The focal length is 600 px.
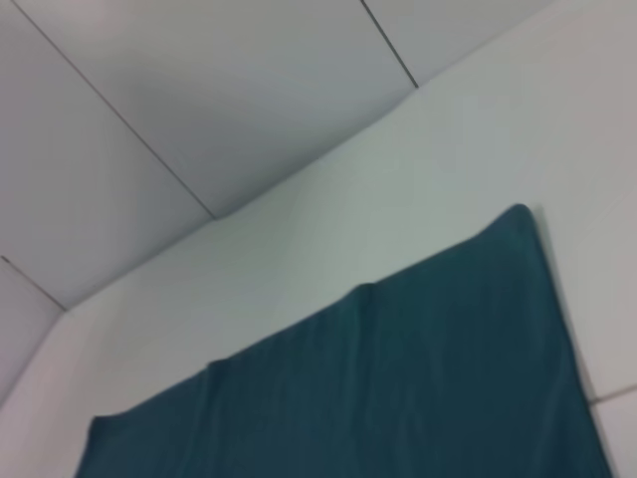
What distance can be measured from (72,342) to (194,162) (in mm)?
364

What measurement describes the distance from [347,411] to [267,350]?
0.16m

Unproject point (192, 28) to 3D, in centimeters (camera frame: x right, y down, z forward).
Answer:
(-18.1, -29.3, 83.6)

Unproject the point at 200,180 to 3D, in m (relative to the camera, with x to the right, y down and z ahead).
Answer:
(-0.200, -0.097, 0.975)

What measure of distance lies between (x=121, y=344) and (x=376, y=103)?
49.8 centimetres

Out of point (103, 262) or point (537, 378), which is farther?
point (103, 262)

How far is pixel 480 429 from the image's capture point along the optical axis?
0.36 metres

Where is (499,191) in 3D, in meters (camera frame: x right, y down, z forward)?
(0.155, -0.044, 0.538)

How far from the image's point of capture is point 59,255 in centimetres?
109.7

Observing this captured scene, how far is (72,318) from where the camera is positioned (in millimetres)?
1113

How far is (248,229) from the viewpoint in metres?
0.88

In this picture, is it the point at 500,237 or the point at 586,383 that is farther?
the point at 500,237

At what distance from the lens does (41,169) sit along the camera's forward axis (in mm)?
997

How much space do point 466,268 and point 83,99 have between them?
2.250 feet

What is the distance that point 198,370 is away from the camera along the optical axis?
0.65 metres

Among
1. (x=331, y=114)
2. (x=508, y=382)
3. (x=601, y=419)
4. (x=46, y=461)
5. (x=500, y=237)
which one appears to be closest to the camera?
(x=601, y=419)

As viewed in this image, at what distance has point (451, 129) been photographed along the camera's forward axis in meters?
0.69

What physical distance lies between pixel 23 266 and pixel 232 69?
0.57 metres

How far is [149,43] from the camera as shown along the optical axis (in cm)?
85.7

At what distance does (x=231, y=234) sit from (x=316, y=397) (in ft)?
1.51

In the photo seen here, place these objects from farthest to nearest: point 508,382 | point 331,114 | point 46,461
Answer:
1. point 331,114
2. point 46,461
3. point 508,382

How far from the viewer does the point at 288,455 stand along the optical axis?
0.46 m
